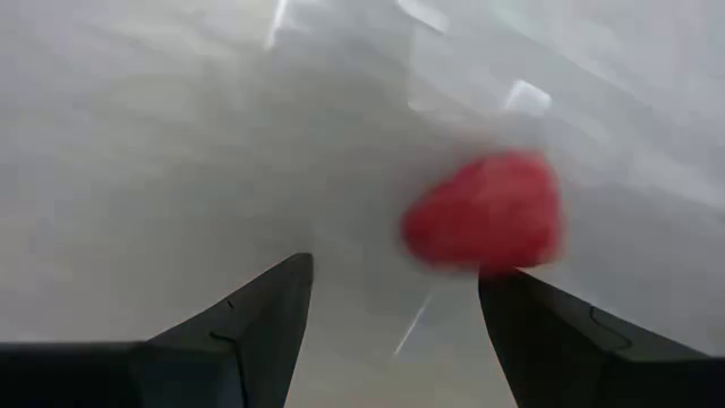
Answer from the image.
[INFO] depth of the spot at pixel [329, 179]: 0.10 meters
[INFO] the spot at pixel [432, 133] camera range: 0.10 meters
[INFO] depth at the spot at pixel [340, 252]: 0.11 meters
